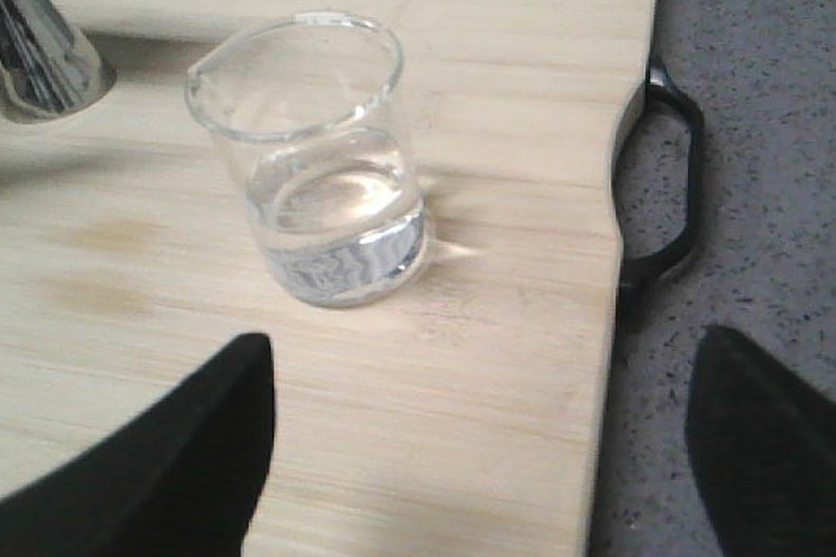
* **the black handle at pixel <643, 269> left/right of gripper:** right
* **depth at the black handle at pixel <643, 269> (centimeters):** 20.8
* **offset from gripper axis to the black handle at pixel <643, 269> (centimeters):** right: 4.1 / down: 2.7
